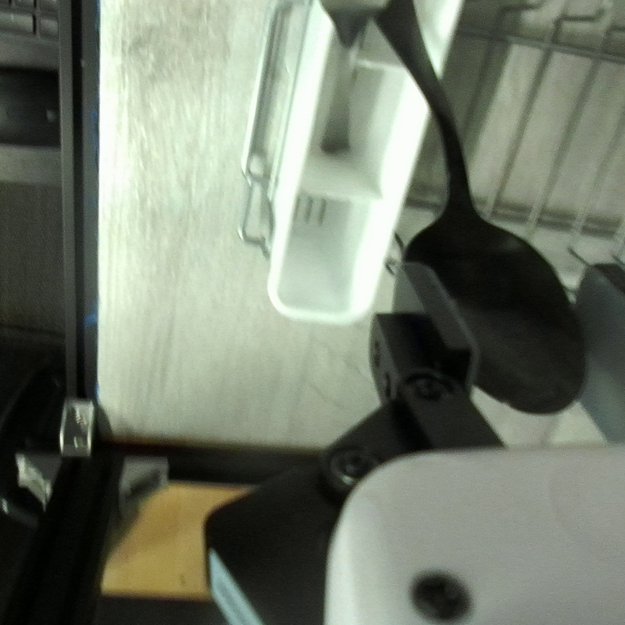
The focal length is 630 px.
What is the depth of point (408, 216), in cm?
35.0
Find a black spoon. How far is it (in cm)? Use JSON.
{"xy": [511, 313], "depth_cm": 15.1}
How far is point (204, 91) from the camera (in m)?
0.321
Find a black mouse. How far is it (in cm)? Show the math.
Location: (11, 105)
Opposite edges: (4, 143), (6, 66)
Apparent size = sqrt((6 - 4)^2 + (143 - 66)^2) = 77 px
Physical size: about 6.2 cm
Distance = focal length * physical size / apparent size = 630 * 6.2 / 77 = 50.7 cm
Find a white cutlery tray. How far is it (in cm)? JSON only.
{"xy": [327, 278], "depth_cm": 28.0}
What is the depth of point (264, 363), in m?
0.395
